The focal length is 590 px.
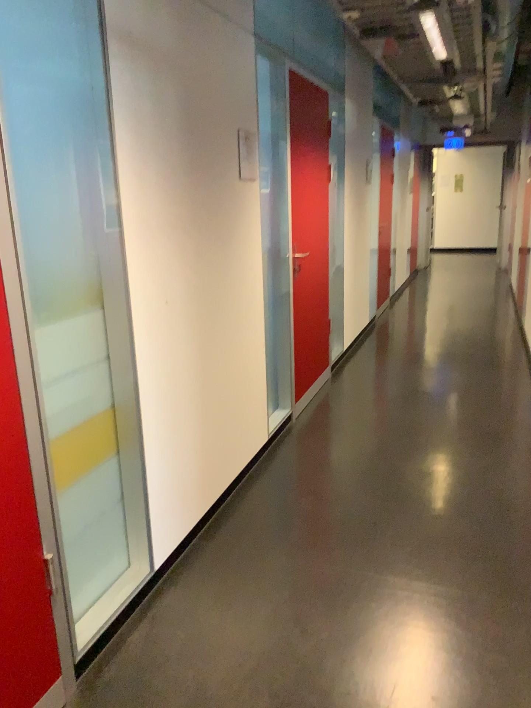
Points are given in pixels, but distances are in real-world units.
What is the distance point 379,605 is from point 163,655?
0.76 metres

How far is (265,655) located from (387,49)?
11.8ft

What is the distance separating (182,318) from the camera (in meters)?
2.26

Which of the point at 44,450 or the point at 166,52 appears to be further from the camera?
the point at 166,52

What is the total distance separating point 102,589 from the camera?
2.05m

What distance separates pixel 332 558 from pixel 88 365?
1252mm

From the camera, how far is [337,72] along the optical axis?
4.28 m

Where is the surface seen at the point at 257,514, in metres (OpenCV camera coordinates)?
(-0.03, 0.79, 2.75)

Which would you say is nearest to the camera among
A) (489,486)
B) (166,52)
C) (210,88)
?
(166,52)

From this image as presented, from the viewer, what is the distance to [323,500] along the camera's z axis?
284cm

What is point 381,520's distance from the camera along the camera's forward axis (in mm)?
2648

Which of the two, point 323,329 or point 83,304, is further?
point 323,329

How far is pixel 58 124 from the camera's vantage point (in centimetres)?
177

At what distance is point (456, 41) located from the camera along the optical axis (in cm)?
363

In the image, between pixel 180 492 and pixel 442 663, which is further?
pixel 180 492

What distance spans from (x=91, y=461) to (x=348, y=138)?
3583mm

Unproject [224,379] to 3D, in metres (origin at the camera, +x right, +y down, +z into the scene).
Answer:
(-0.19, 0.15, 2.74)

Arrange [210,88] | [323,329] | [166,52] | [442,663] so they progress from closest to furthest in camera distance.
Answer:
1. [442,663]
2. [166,52]
3. [210,88]
4. [323,329]

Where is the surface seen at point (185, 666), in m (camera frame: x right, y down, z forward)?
(-0.25, 1.01, 1.85)

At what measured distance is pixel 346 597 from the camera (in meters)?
2.14

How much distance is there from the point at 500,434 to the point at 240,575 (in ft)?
6.44

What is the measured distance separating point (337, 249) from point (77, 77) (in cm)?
308

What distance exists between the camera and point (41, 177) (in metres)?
1.66
